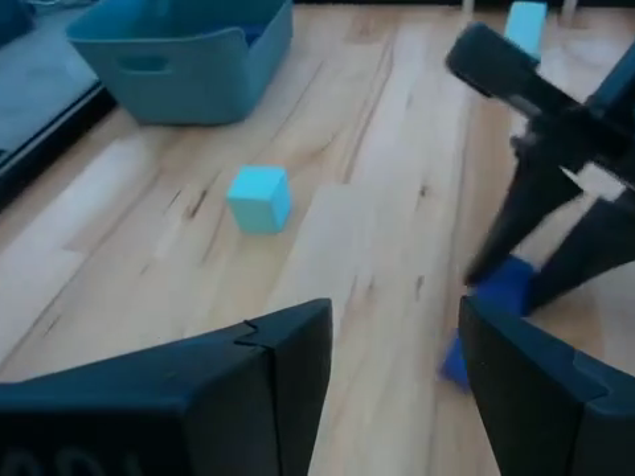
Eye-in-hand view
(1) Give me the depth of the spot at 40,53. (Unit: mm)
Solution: 2654
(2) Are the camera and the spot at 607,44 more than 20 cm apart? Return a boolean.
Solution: True
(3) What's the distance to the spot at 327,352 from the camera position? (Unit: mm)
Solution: 95
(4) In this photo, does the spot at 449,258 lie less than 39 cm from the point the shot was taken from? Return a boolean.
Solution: True
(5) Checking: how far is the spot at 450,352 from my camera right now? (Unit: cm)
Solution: 20.5
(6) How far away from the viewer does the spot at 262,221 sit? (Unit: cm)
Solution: 27.4
